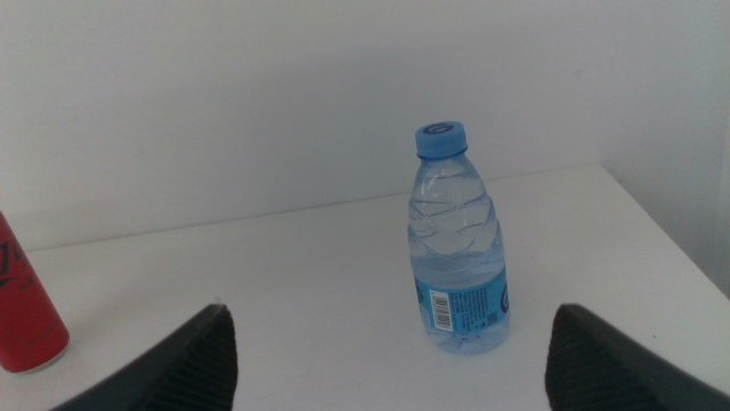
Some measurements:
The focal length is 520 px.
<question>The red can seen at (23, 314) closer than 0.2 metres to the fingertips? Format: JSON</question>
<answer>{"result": false}</answer>
